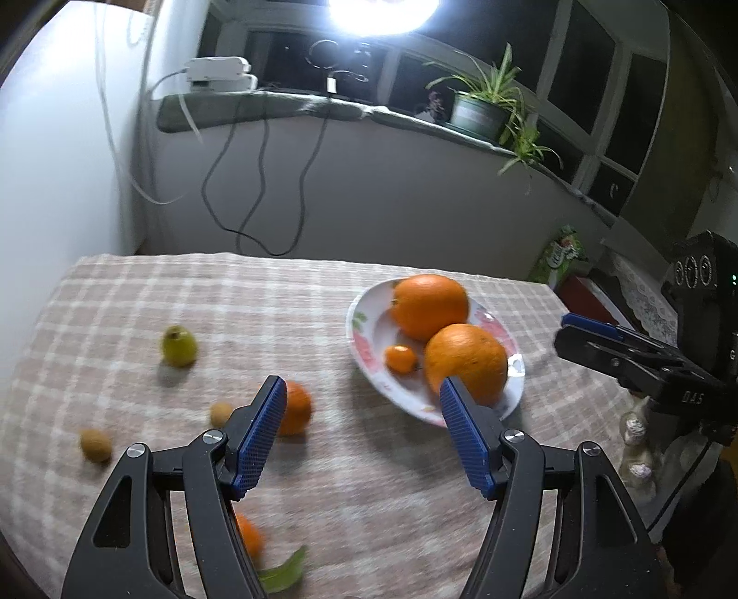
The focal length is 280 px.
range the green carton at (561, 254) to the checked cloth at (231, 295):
0.954 m
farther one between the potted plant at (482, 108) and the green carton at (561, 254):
the green carton
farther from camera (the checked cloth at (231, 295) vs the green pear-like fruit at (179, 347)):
the checked cloth
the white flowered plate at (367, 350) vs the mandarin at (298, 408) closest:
the mandarin
